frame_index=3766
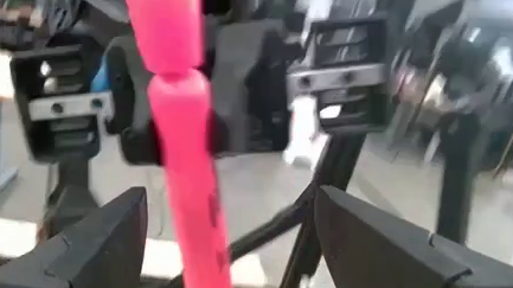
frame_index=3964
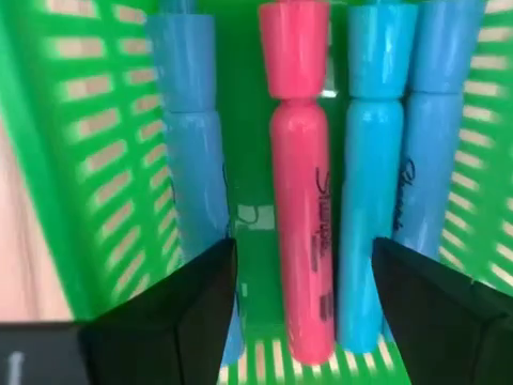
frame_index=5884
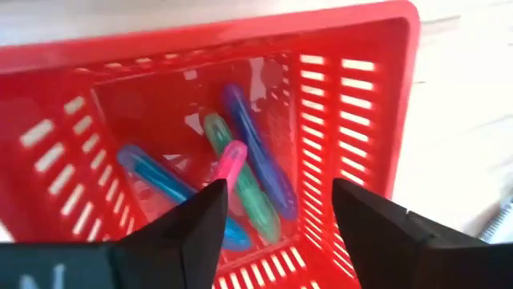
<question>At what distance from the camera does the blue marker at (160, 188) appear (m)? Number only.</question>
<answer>0.116</answer>
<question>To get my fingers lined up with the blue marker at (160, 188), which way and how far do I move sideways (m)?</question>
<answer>left 0.054</answer>
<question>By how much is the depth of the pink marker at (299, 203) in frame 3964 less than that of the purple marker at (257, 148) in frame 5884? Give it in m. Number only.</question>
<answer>0.022</answer>
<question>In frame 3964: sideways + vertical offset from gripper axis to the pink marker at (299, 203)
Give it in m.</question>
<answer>left 0.003, up 0.017</answer>
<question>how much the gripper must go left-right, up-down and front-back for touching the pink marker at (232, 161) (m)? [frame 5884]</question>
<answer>left 0.021, up 0.011, forward 0.009</answer>
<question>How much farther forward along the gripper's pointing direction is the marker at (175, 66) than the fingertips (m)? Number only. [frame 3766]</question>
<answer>0.007</answer>
